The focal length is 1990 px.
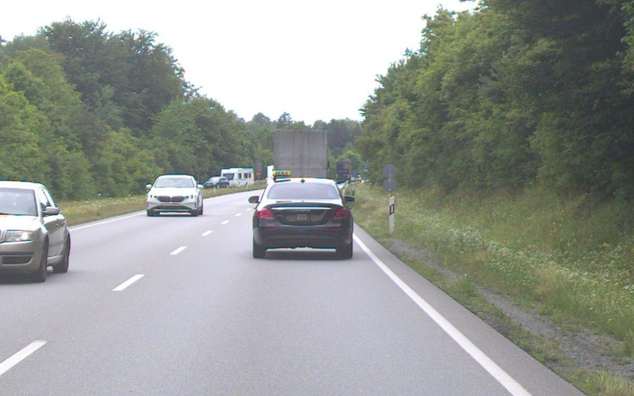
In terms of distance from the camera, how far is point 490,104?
7239 centimetres

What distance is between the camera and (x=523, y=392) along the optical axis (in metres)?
14.1

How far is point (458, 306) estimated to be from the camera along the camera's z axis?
75.3 ft

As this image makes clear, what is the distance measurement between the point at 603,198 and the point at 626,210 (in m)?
3.61

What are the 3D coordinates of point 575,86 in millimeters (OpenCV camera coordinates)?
(4980, -2145, 38381)

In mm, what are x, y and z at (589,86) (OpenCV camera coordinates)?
(5296, -2167, 38823)

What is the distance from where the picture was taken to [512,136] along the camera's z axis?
214ft

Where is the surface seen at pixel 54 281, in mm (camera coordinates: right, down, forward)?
(-3668, 1161, 27798)

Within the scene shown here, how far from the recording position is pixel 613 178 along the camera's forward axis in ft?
142

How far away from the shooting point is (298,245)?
1365 inches

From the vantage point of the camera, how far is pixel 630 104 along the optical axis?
3642 cm

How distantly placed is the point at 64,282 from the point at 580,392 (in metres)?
14.8

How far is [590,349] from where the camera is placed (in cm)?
1834

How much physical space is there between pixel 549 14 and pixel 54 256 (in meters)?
12.7

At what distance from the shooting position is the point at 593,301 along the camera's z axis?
905 inches
